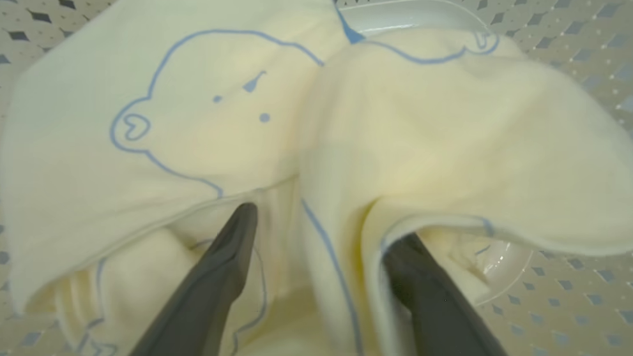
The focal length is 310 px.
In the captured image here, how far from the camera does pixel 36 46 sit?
115 millimetres

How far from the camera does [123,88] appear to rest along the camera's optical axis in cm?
10.7

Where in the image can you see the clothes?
(179,104)

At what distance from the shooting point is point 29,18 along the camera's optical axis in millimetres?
107

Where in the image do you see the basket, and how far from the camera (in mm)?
(614, 8), 95 mm

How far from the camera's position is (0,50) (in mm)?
109

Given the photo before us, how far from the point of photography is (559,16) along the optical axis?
11.0cm

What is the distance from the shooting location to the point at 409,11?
0.14 metres

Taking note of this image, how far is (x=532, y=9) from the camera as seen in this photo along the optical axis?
0.382ft

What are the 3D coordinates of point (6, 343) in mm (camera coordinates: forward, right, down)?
(121, -123, 66)

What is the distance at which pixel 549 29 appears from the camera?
0.12m
